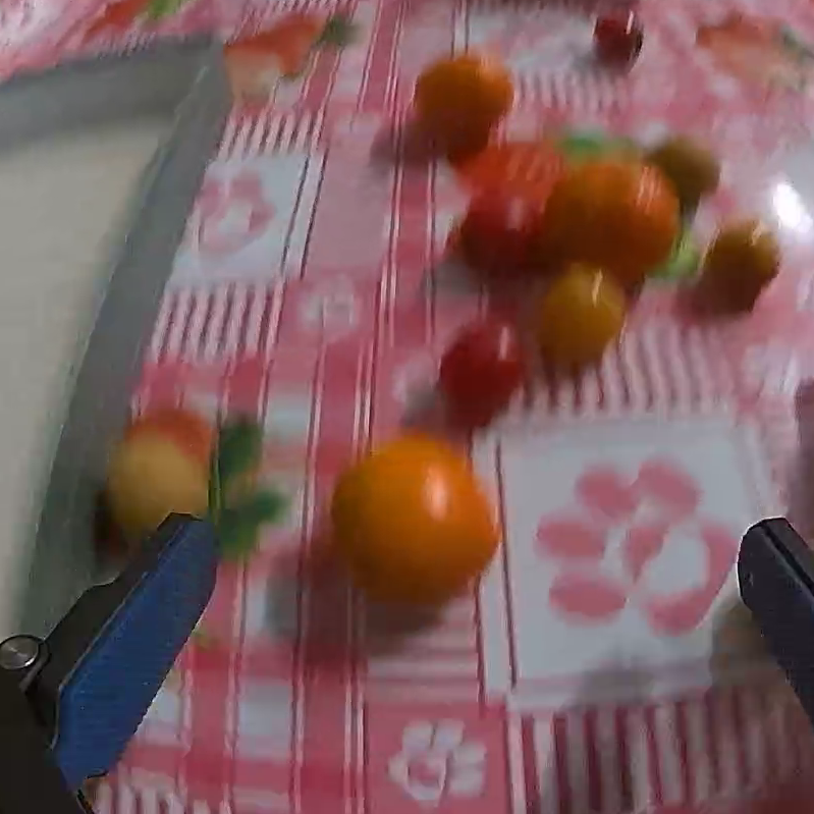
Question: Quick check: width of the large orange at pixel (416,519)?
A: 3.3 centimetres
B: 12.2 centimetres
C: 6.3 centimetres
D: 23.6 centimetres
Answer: A

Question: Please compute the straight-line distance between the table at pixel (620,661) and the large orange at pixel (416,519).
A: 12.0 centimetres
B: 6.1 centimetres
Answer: B

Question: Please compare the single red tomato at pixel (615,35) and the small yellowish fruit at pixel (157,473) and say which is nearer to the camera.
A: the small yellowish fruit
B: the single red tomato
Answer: A

